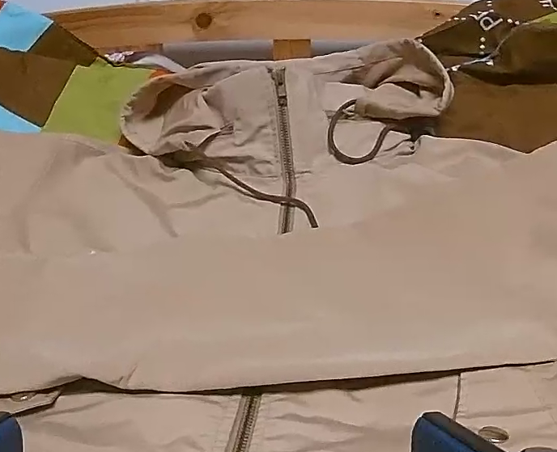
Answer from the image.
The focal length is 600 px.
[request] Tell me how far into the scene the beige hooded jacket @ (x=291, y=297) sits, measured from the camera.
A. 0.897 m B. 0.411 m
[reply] B
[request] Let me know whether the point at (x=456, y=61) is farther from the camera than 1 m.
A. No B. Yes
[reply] A
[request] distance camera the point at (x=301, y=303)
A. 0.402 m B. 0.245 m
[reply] A
